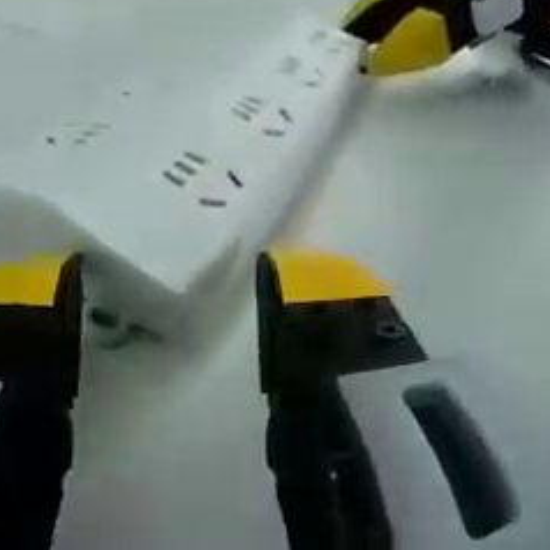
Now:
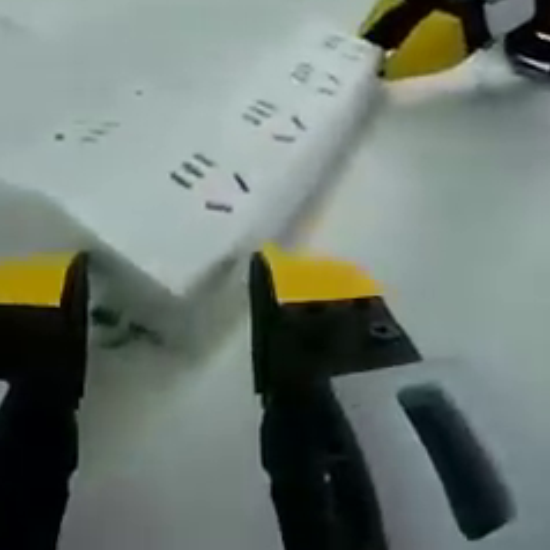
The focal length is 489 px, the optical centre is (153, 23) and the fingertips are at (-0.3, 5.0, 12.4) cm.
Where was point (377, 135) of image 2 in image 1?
[364, 129]
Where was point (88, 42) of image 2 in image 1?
[97, 46]
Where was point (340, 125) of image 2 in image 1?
[327, 119]
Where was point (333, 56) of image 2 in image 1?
[318, 50]
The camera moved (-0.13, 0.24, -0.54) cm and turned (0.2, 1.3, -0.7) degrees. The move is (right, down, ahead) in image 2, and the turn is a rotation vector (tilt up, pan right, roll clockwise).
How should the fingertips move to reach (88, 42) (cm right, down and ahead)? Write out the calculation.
In image 1: (97, 46)
Lens distortion: small
With the camera's turn undone = (97, 46) rotated by (-0.2, -1.3, 0.7) degrees = (85, 47)
Shift in y = 47 − 42 = 5 px, too small to triangulate
Depth ≈ 33.3 cm
Right of the camera = (x − centre x) × depth ÷ focal length = (88 − 153) × 33.3 ÷ 489 = -4.4 cm
Down from the camera = (y − centre y) × depth ÷ focal length = (42 − 23) × 33.3 ÷ 489 = 1.3 cm
Offset = (right, down, depth) − fingertips = (-4.4, 1.3, 33.3) − (-0.3, 5.0, 12.4) = (-4.1, -3.7, 20.9) cm
If I closed now, would that point be between the fingertips? no
